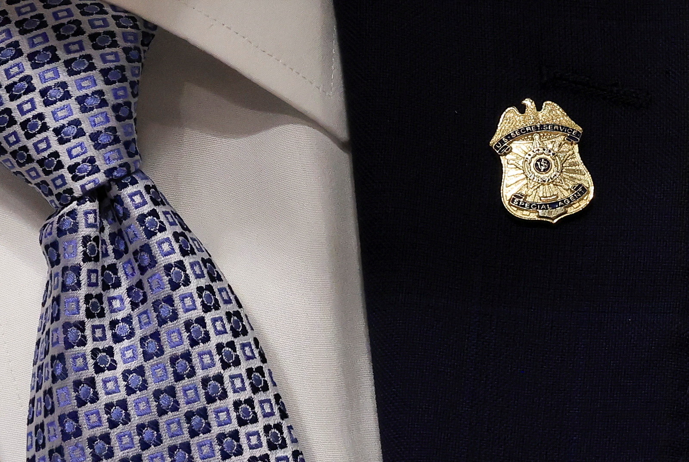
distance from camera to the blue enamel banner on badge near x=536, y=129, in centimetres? 21.3
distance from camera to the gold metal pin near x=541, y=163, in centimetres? 21.1
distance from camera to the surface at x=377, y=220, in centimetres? 21.4
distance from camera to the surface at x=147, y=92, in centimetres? 22.4
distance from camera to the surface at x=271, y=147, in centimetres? 22.5
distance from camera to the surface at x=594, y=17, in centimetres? 21.9
